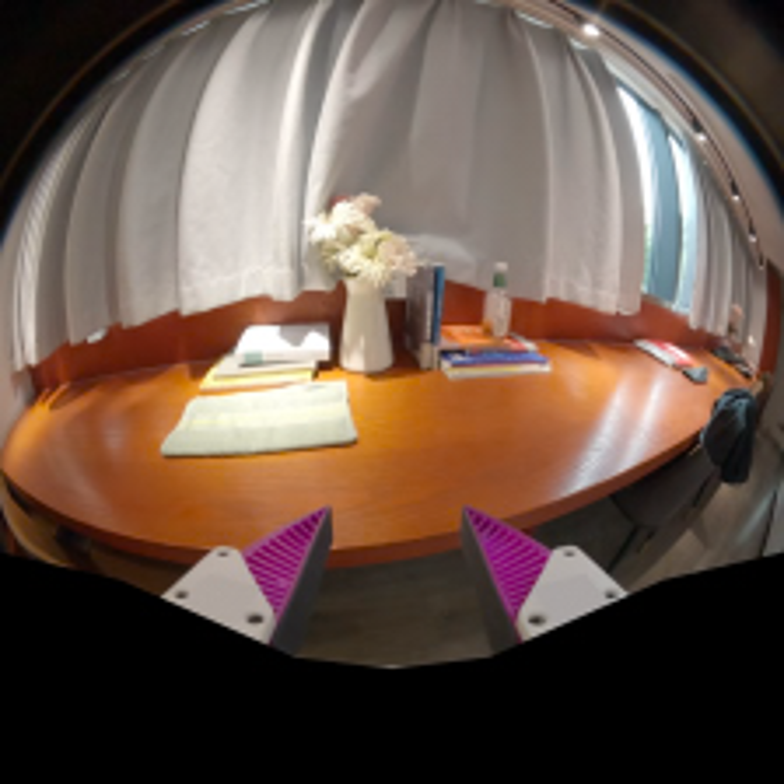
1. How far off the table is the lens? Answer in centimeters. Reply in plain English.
The lens's height over the table is 30.6 cm.
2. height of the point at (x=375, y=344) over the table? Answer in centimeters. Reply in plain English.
Measured up from the table, the point at (x=375, y=344) is at 6.5 cm.
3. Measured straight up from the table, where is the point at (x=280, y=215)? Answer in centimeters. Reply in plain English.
Relative to the table, the height of the point at (x=280, y=215) is 36.2 cm.
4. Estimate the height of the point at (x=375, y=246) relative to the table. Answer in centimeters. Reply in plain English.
Measured up from the table, the point at (x=375, y=246) is at 28.4 cm.
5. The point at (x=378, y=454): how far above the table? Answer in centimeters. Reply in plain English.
Relative to the table, the height of the point at (x=378, y=454) is 0.0 cm.
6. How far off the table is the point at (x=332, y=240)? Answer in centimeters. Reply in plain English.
The point at (x=332, y=240) is 29.9 cm above the table.
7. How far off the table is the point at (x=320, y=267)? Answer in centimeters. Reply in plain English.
The point at (x=320, y=267) is 24.0 cm above the table.
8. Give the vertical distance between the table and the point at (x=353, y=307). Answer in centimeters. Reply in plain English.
The point at (x=353, y=307) is 14.5 cm above the table.
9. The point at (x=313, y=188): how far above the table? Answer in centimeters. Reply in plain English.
The point at (x=313, y=188) is 41.7 cm above the table.
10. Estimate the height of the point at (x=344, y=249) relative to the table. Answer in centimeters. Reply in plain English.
Relative to the table, the height of the point at (x=344, y=249) is 27.9 cm.
